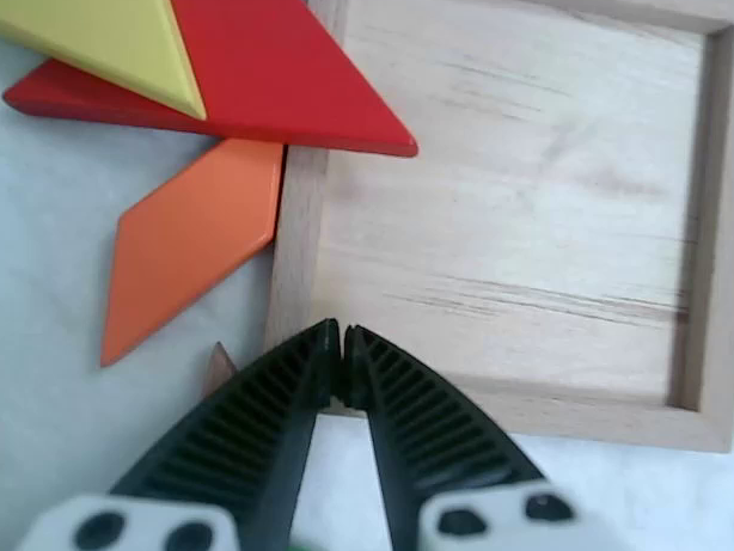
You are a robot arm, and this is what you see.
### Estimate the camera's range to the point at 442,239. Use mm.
142

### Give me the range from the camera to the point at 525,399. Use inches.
5

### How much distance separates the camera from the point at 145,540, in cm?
7

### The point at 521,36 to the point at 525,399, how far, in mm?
96

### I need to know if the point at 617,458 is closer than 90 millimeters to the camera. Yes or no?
No

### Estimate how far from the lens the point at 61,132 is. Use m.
0.14

